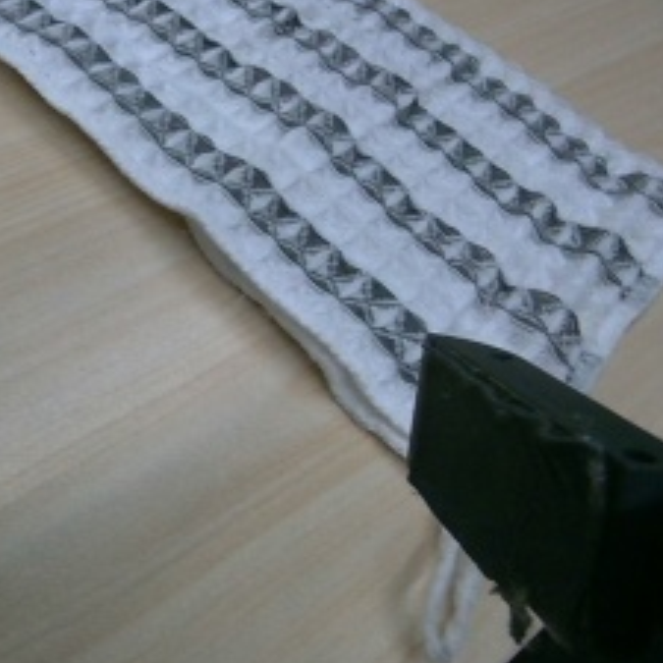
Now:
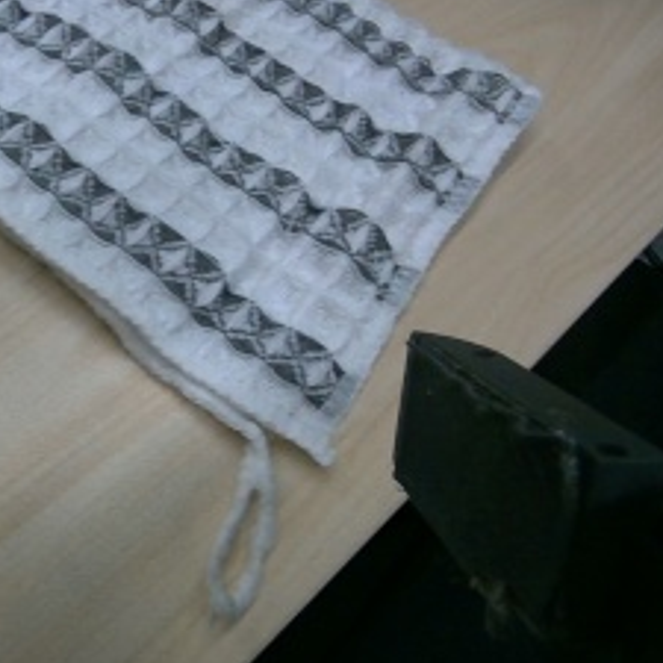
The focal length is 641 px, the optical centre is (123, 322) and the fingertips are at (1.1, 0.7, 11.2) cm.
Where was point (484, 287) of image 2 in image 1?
[659, 382]
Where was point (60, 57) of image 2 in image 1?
[272, 110]
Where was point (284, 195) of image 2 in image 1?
[481, 270]
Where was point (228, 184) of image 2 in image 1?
[430, 251]
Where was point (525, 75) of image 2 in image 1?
out of view
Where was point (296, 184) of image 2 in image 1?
[491, 260]
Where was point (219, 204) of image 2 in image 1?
[424, 270]
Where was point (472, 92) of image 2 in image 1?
[653, 196]
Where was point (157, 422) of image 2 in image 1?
[358, 469]
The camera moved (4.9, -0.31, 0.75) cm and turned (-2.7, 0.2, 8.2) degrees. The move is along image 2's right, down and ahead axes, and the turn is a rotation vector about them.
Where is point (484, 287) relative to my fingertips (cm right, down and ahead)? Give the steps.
In image 1: (659, 382)
Lens distortion: small
Without the rotation = (659, 382) rotated by (2.7, -0.2, -8.2) degrees = (656, 275)
Parallax in x = 656 - 484 = 172 px
Pixels from centre = 656 - 123 = 533 px
Depth = (focal length × move right - pixels from centre × move ahead) / parallax = (641 × 4.9 - 533 × 0.75) / 172 = (3140.9 - 399.75) / 172 = 2741.15 / 172 = 15.9 cm
Right of the camera = (x - centre x) × depth / focal length = (484 - 123) × 15.9 / 641 = 9.0 cm
Down from the camera = (y - centre y) × depth / focal length = (287 - 322) × 15.9 / 641 = -0.9 cm
Offset = (right, down, depth) - fingertips = (9.0, -0.9, 15.9) - (1.1, 0.7, 11.2) = (7.9, -1.6, 4.7) cm
Between the fingers? no
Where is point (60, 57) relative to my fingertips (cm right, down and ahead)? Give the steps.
In image 1: (272, 110)
Lens distortion: small
Without the rotation = (272, 110) rotated by (2.7, -0.2, -8.2) degrees = (238, 57)
Parallax in x = 238 - 60 = 178 px
Pixels from centre = 238 - 123 = 115 px
Depth = (focal length × move right - pixels from centre × move ahead) / parallax = (641 × 4.9 - 115 × 0.75) / 178 = (3140.9 - 86.25) / 178 = 3054.65 / 178 = 17.2 cm
Right of the camera = (x - centre x) × depth / focal length = (60 - 123) × 17.2 / 641 = -1.7 cm
Down from the camera = (y - centre y) × depth / focal length = (57 - 322) × 17.2 / 641 = -7.1 cm
Offset = (right, down, depth) - fingertips = (-1.7, -7.1, 17.2) - (1.1, 0.7, 11.2) = (-2.8, -7.8, 6.0) cm
Between the fingers? no
